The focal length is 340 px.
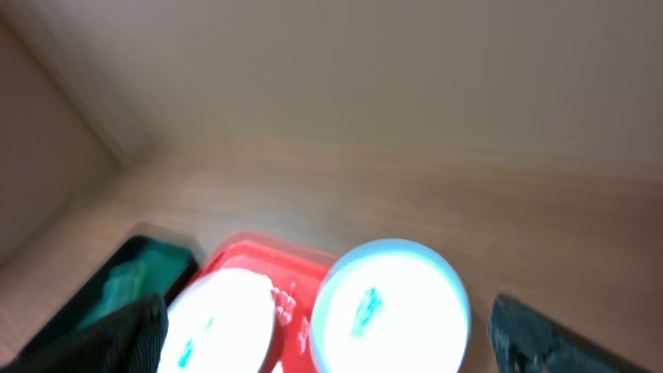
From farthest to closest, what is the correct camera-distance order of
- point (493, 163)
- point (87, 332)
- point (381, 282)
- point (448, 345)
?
point (493, 163)
point (381, 282)
point (448, 345)
point (87, 332)

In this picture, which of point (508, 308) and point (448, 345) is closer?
point (508, 308)

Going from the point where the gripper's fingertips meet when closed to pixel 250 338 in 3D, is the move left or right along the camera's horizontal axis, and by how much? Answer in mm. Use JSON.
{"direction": "left", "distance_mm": 105}

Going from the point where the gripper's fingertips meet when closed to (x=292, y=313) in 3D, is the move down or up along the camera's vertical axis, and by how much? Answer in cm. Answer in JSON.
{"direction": "down", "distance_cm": 14.2}

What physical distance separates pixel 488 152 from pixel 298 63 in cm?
35.8

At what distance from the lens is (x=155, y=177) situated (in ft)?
2.73

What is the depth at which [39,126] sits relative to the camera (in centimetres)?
80.5

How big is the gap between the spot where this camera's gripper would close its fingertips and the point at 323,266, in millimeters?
417

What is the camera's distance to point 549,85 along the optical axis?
0.44m

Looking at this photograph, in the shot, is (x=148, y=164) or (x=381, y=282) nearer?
(x=381, y=282)

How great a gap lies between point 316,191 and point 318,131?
0.473 feet

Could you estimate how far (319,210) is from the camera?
59.0cm

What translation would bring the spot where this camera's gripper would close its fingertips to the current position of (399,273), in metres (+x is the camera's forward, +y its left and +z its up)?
(0.341, -0.092, -0.079)

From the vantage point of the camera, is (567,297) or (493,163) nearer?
(567,297)

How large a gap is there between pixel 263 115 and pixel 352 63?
0.27 meters

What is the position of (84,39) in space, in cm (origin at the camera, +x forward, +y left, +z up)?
(81.5, 59.8, 35.6)

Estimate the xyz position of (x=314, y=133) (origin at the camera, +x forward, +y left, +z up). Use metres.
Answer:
(0.710, 0.030, 0.110)

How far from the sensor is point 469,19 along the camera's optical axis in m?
0.42

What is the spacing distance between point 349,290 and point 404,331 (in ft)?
0.28

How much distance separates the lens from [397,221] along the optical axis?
0.53 m

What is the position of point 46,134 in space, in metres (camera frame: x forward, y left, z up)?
(0.816, 0.693, 0.125)

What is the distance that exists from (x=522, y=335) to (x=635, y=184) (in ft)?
1.74

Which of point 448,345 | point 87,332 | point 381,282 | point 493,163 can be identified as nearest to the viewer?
point 87,332

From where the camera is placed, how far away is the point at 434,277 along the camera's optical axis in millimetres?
411

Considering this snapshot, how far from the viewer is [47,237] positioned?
30.51 inches

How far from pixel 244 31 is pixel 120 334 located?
1.994 ft

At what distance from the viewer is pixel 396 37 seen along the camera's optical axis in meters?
0.48
